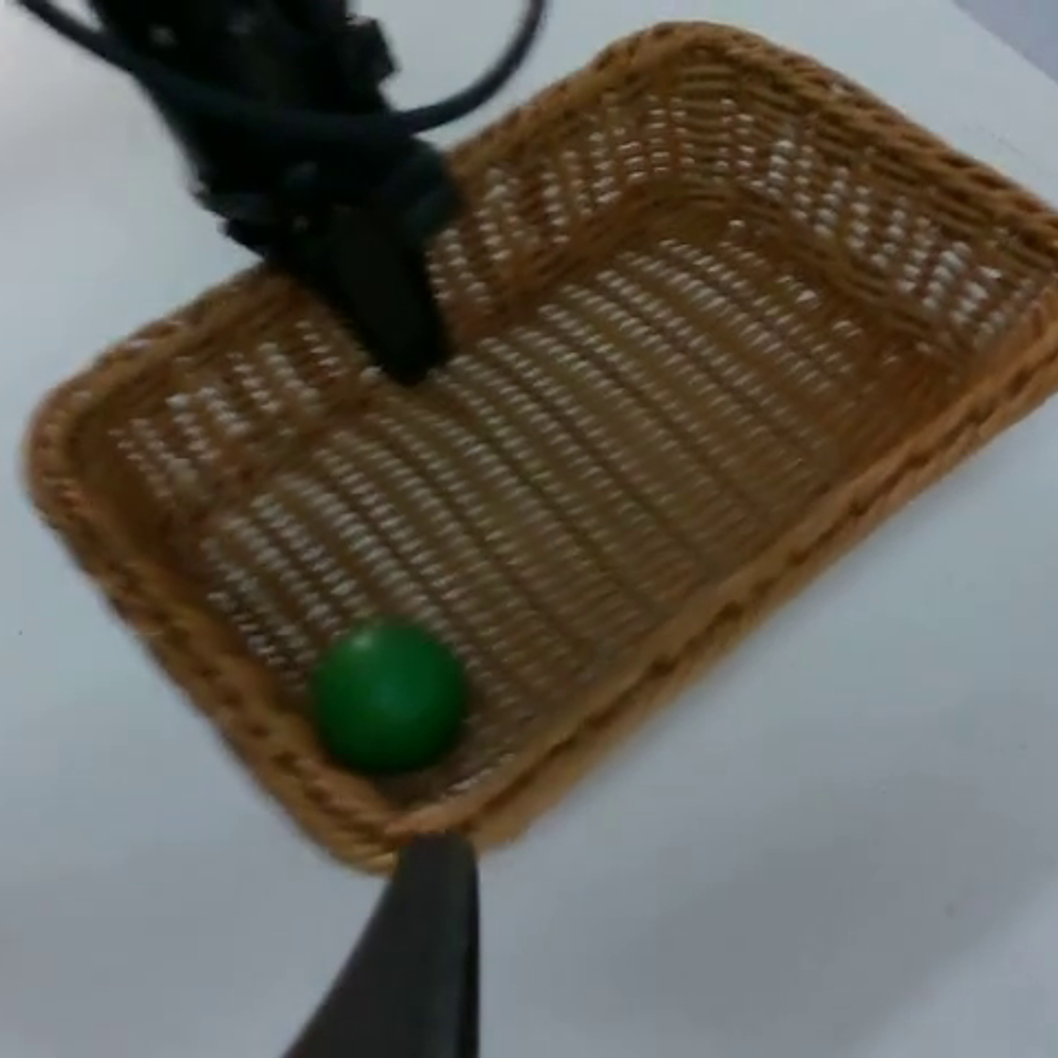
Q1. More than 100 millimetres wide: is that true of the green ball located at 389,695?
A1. No.

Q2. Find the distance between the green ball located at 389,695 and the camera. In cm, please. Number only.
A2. 44.8

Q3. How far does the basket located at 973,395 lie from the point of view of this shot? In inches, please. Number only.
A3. 16.9

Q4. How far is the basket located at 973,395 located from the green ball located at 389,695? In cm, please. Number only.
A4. 21.1

